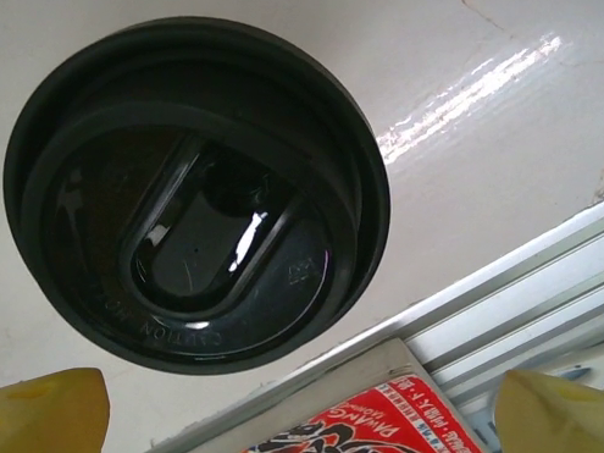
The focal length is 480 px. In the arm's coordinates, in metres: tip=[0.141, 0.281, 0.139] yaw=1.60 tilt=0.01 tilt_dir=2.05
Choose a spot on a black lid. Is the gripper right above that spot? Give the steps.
Black lid: at (197, 193)
Going straight down, the gripper lands at: (303, 329)
Gap right in the picture ≈ -0.021 m
Gap up in the picture ≈ 0.036 m
Picture right, in the arm's axes = (cos(yaw), sin(yaw)) = (cos(1.60), sin(1.60)) = (-0.029, 1.000)
Picture up, in the arm's axes = (-sin(yaw), cos(yaw)) = (-1.000, -0.029)
Move = gap right × picture right + gap up × picture up = -0.021 × (-0.029, 1.000) + 0.036 × (-1.000, -0.029) = (-0.035, -0.022) m
New position = tip + move = (0.141, 0.281) + (-0.035, -0.022) = (0.106, 0.259) m
Distance to move = √((-0.035)² + (-0.022)²) = 0.041 m
Lined up (within 0.02 m)? 0.041 ≥ 0.02, so no
